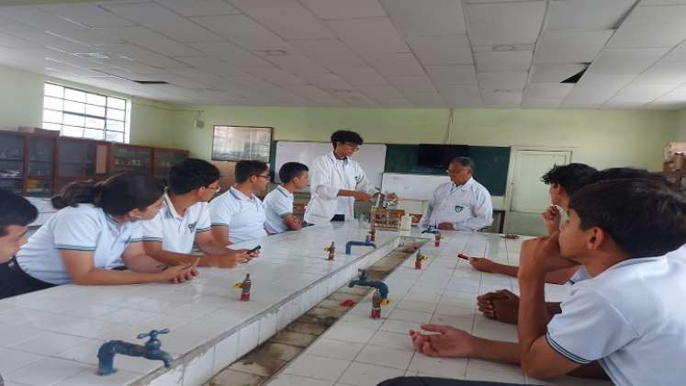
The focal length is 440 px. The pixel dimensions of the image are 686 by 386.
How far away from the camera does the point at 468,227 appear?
14.4ft

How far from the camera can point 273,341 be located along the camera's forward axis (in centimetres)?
150

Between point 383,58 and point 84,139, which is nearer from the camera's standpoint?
point 383,58

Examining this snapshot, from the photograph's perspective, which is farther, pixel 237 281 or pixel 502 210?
pixel 502 210

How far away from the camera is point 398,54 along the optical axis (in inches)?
191

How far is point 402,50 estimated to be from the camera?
4.66 metres

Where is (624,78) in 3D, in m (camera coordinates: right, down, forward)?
(3.34, -1.36, 5.27)

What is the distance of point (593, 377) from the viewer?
1.14 meters

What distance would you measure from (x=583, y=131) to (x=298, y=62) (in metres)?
5.26

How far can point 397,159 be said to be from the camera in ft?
28.7

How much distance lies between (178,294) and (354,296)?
0.84 metres

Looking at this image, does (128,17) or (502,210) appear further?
(502,210)

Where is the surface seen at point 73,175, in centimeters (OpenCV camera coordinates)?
(-488, -31, 802)

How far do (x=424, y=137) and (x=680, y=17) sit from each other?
532 cm

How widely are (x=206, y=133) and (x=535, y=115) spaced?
6.93m

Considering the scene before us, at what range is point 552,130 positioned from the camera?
7840mm

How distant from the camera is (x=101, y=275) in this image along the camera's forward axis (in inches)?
64.7

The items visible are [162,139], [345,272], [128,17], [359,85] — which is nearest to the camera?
[345,272]

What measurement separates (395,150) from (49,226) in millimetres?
7316

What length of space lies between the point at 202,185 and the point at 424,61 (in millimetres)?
3528

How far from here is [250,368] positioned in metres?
1.28

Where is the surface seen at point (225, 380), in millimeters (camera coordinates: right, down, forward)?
(-315, 501, 1190)

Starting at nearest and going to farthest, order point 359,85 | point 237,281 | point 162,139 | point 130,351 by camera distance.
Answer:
point 130,351 → point 237,281 → point 359,85 → point 162,139
